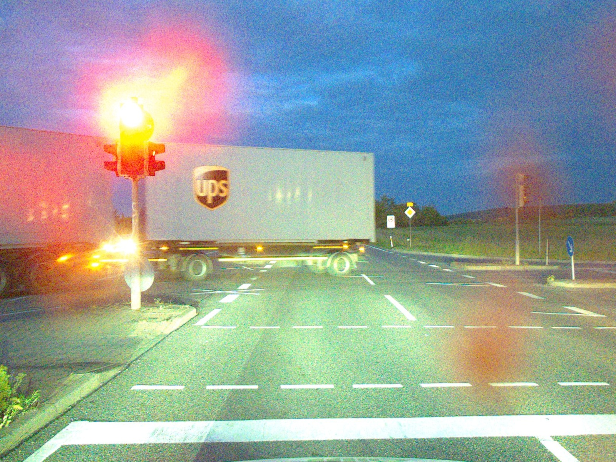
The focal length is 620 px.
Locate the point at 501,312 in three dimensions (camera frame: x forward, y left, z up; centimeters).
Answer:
(1171, -366, -148)

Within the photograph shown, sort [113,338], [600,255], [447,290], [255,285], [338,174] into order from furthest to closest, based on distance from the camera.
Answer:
1. [600,255]
2. [338,174]
3. [255,285]
4. [447,290]
5. [113,338]

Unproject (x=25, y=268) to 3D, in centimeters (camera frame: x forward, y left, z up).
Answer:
(1548, 696, -88)

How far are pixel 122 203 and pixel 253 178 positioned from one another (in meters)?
4.02

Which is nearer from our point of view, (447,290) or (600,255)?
(447,290)

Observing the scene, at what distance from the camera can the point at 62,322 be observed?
9.61 m

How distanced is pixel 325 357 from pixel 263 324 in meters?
2.75

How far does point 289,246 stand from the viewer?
67.4ft

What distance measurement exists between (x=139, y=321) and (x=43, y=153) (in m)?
8.19

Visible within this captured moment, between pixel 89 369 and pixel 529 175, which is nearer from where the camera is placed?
pixel 89 369

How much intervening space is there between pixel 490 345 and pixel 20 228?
11.9m

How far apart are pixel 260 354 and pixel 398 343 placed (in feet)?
6.52

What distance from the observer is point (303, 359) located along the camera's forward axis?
24.6ft

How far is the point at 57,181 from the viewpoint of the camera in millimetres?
16212

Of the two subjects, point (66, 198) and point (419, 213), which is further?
point (419, 213)

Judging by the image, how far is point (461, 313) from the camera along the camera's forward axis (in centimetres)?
1137

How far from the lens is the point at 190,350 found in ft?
26.0

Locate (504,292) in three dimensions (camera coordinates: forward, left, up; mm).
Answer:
(15648, -4976, -1483)

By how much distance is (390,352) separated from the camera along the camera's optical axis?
7.82 meters

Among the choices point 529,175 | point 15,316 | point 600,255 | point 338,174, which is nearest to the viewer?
point 15,316

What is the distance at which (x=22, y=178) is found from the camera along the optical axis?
1543 cm

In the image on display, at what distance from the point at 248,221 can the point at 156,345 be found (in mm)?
11193

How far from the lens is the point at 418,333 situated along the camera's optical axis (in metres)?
9.25
